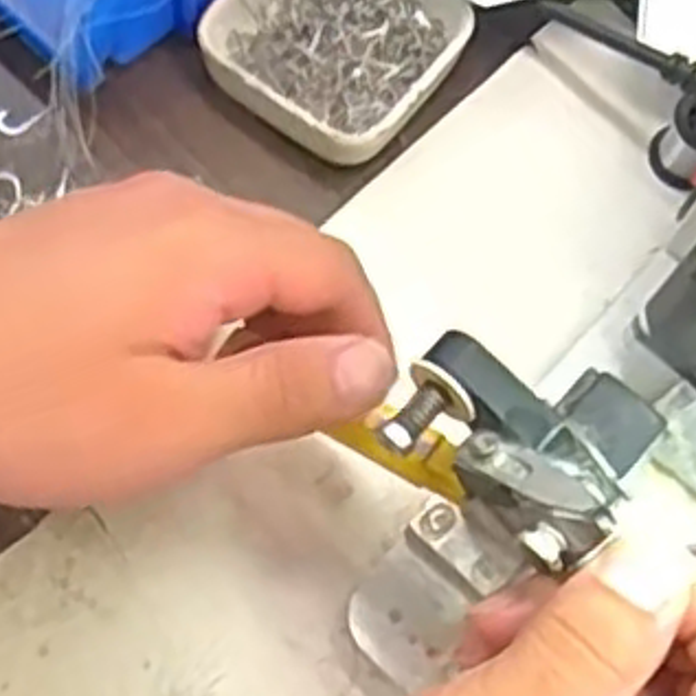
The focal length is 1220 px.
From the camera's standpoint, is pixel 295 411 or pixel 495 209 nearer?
pixel 295 411

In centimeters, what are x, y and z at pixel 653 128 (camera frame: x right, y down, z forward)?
(11.9, -8.6, 47.5)

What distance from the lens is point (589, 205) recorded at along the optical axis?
458 mm

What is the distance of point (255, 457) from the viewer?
41.3 centimetres

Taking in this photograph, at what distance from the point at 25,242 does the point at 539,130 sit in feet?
0.78

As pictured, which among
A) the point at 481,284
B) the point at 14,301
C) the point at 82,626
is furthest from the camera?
the point at 481,284

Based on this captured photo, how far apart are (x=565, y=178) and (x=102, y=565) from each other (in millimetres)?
219

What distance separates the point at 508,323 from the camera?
1.429 feet

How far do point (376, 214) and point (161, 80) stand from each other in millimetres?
102

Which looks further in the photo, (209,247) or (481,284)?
(481,284)

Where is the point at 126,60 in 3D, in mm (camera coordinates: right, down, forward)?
(-86, -111, 465)

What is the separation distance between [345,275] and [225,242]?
0.04 m

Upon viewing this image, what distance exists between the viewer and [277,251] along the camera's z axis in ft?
1.00

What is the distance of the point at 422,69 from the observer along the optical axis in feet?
1.47

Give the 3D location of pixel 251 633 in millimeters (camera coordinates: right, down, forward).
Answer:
(-31, 90, 393)

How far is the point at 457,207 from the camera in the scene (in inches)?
17.76

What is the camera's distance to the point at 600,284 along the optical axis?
1.460 ft

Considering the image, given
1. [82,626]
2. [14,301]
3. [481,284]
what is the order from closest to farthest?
1. [14,301]
2. [82,626]
3. [481,284]

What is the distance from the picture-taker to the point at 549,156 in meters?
0.46

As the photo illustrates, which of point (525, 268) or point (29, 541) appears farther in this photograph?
point (525, 268)

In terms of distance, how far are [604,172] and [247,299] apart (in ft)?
0.70

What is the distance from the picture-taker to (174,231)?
0.29 m
